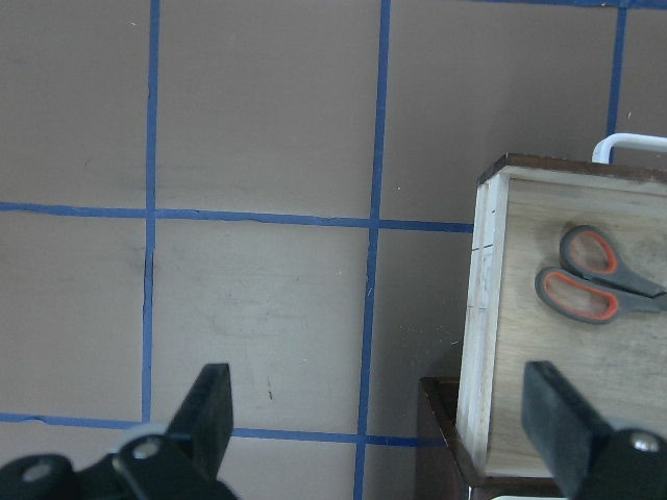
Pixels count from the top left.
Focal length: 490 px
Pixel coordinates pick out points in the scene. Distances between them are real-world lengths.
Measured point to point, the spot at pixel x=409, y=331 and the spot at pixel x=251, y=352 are 17.2 centimeters apart.
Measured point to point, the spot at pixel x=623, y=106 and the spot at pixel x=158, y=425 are 59.0 centimeters apart.
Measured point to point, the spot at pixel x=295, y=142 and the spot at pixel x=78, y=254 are 26.4 centimeters apart.
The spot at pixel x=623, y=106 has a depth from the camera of 50.4 centimeters.
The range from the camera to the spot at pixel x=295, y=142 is 51.3 centimeters.
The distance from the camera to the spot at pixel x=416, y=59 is 50.5 centimeters.
